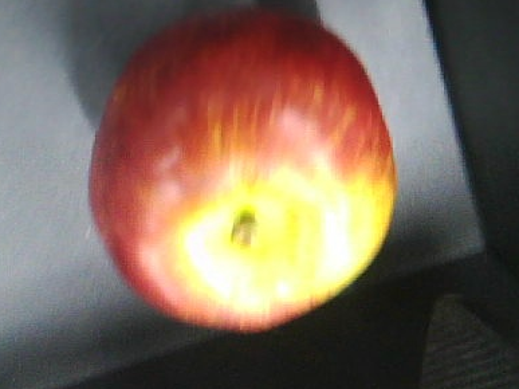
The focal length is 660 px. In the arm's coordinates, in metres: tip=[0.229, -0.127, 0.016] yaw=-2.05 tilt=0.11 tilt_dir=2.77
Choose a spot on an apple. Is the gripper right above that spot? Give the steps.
Apple: pixel (242, 177)
Going straight down, the gripper lands at: (183, 265)
Gap right in the picture ≈ 0.012 m
Gap up in the picture ≈ 0.021 m
Picture right, in the arm's axes = (cos(yaw), sin(yaw)) = (cos(-2.05), sin(-2.05)) = (-0.461, -0.887)
Picture up, in the arm's axes = (-sin(yaw), cos(yaw)) = (0.887, -0.461)
Move = gap right · picture right + gap up · picture up = 0.012 · (-0.461, -0.887) + 0.021 · (0.887, -0.461) = (0.013, -0.020) m
Target = tip + move = (0.229, -0.127) + (0.013, -0.020) = (0.242, -0.147) m
Distance to move = √(0.013² + (-0.020)²) = 0.024 m
Lined up (within 0.02 m)? 0.024 ≥ 0.02, so no
